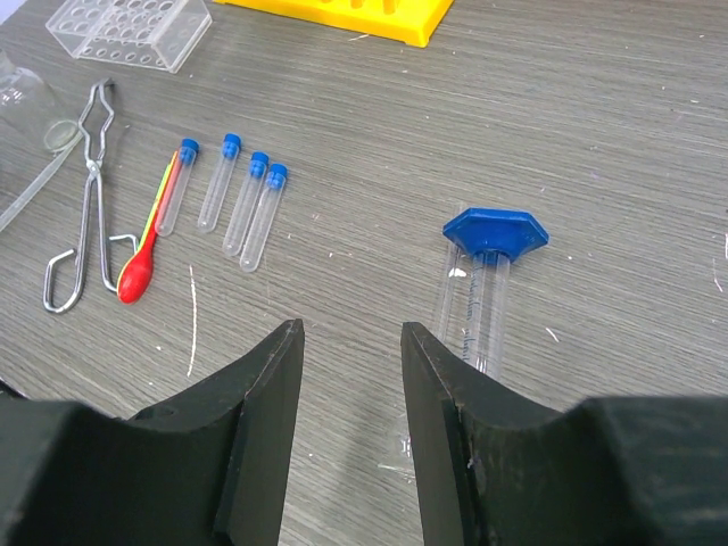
Operator: How much do the fingers need to go left or right to get in line with the yellow tube rack @ <407, 22>? Roughly is fine.
Robot: Probably 43 mm to the right.
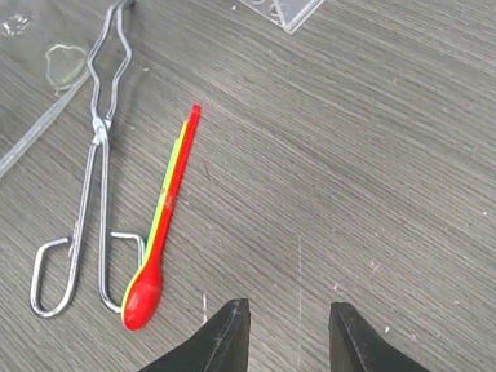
Operator: How much do the fingers need to go left or right to get in line with the smaller flask @ <25, 23>? Roughly is fine.
Robot: Probably 165 mm to the left.
